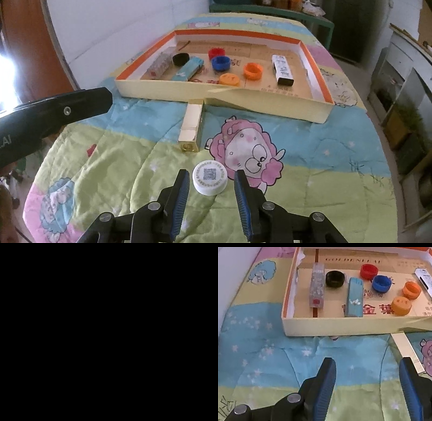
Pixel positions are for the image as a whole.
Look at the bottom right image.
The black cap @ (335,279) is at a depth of 27.5 cm.
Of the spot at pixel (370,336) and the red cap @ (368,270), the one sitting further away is the red cap @ (368,270).
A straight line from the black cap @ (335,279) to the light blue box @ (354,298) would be 5.0 cm long.
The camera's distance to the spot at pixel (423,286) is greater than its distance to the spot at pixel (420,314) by 4.3 cm.
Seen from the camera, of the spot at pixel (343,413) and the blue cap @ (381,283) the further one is the blue cap @ (381,283).
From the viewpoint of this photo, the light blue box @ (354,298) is 25.0 cm away.
